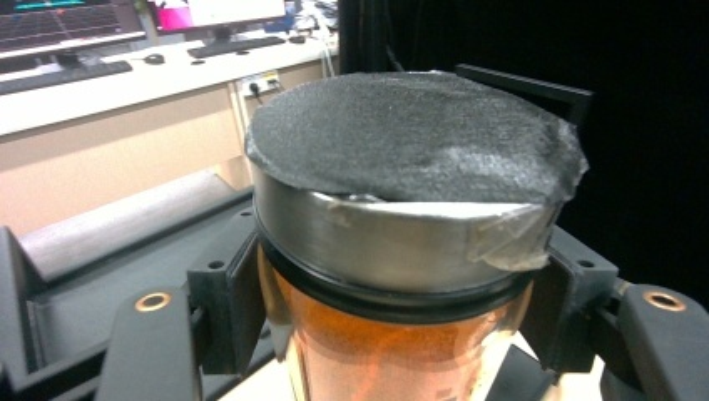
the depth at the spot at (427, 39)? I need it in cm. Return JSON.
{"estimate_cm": 113.0}
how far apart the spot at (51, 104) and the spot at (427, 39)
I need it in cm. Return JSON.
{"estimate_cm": 123.0}
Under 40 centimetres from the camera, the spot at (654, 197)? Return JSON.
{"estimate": false}
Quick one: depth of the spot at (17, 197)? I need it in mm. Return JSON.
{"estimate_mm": 1163}
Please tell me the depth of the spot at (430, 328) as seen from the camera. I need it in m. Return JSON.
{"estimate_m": 0.063}
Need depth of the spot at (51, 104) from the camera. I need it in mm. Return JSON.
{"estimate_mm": 1172}
